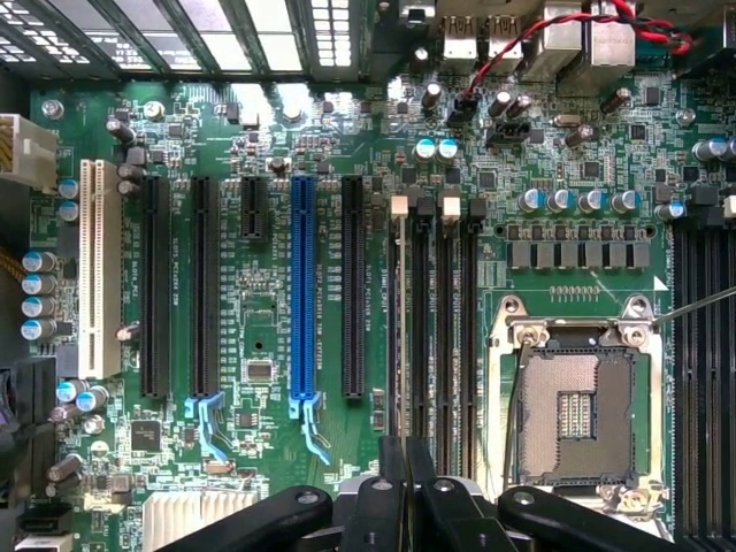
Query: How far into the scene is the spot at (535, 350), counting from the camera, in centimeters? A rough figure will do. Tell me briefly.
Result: The spot at (535, 350) is at a depth of 19 cm.
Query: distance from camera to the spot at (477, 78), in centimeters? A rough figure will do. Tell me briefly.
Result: The spot at (477, 78) is at a depth of 17 cm.
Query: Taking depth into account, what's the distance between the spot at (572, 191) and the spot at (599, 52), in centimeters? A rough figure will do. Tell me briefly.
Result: From the spot at (572, 191) to the spot at (599, 52) it is 5 cm.
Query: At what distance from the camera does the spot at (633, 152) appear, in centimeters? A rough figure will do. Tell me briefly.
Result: The depth of the spot at (633, 152) is 20 cm.
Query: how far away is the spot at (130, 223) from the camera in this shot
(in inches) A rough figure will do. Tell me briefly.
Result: The depth of the spot at (130, 223) is 7 in.
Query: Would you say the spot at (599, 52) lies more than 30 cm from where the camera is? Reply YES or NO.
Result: NO
